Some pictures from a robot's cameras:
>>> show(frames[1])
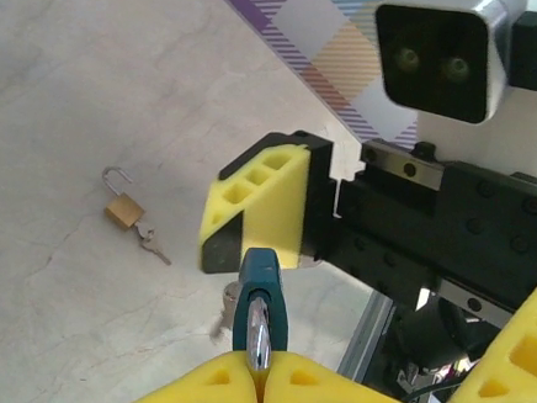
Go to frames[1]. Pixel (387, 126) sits 745mm from the camera.
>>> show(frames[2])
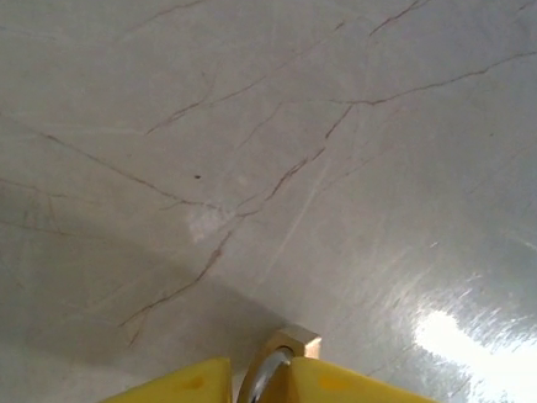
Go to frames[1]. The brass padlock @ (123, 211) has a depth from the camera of 381mm.
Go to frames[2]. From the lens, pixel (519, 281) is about 175mm away.
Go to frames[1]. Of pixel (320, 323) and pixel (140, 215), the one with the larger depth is pixel (320, 323).
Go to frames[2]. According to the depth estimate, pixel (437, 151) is 130mm from the camera.
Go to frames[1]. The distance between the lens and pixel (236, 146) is 517mm.
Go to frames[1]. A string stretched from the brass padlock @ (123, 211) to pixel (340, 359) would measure 237mm.
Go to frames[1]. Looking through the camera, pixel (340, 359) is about 448mm away.
